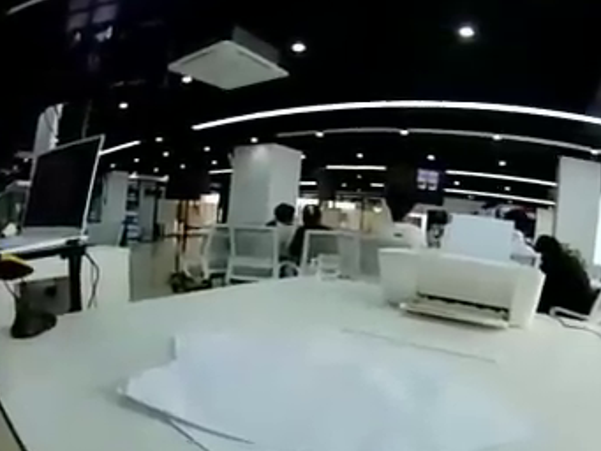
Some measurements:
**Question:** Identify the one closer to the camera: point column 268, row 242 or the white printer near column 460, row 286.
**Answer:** the white printer near column 460, row 286

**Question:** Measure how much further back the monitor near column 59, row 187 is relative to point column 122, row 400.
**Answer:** about 485 millimeters

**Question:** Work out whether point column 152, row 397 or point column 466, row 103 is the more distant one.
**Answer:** point column 466, row 103

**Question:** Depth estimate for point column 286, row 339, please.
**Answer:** about 587 millimeters

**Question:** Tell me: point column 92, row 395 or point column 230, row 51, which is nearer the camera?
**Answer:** point column 92, row 395

